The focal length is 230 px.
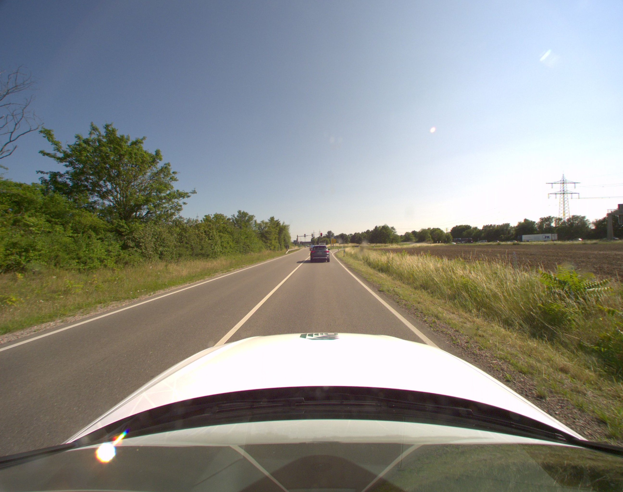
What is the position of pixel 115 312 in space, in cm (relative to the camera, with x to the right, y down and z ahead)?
(-475, 159, 553)

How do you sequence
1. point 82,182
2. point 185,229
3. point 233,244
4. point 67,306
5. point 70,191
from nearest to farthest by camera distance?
1. point 67,306
2. point 82,182
3. point 70,191
4. point 185,229
5. point 233,244

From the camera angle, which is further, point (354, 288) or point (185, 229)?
point (185, 229)

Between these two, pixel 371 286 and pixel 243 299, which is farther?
pixel 371 286

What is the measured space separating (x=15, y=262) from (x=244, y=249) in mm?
20152

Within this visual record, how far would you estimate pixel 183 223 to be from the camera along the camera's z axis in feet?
57.7

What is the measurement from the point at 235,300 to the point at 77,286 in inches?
213

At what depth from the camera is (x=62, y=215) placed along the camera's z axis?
10621 mm

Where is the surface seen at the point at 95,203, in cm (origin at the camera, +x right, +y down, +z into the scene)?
(-1129, -206, 1194)

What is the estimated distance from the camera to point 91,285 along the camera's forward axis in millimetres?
8625

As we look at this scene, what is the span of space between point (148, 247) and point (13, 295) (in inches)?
228

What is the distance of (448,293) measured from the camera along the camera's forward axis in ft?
23.7

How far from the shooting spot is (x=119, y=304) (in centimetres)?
668

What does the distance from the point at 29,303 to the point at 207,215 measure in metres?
17.7

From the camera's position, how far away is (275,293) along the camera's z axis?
24.9 ft

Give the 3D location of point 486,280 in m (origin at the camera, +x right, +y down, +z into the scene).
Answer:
(4.84, 1.00, 6.60)

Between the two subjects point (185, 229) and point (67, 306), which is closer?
point (67, 306)

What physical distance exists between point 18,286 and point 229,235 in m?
18.2

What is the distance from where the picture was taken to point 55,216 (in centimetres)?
1016

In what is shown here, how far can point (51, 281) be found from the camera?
7653 millimetres

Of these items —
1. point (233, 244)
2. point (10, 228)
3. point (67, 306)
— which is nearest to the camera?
point (67, 306)

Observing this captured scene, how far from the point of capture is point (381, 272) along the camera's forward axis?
44.6ft

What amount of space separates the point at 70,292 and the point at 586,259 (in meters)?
24.1
